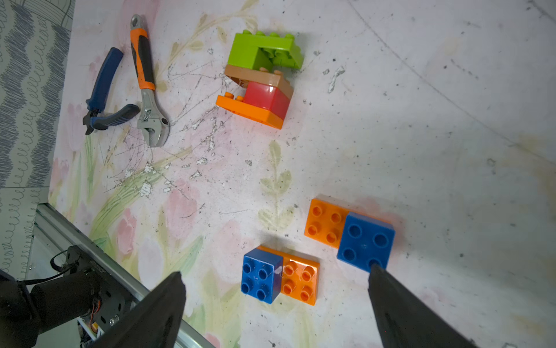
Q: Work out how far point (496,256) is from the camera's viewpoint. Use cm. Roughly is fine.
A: 13cm
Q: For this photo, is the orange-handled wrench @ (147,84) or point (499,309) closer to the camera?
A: point (499,309)
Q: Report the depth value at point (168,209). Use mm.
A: 266mm
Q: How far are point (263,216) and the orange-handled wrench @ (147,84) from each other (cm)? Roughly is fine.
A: 25cm
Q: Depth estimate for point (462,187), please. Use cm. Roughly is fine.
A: 14cm
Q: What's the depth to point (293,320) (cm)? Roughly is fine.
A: 19cm
